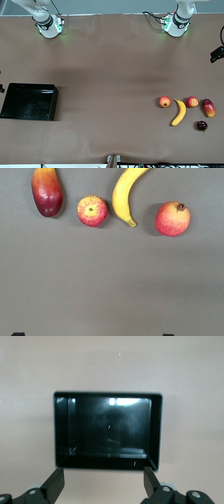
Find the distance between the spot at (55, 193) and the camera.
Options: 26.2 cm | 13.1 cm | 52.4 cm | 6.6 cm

52.4 cm

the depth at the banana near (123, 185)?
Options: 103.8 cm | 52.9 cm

52.9 cm

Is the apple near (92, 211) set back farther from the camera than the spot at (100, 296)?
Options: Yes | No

No

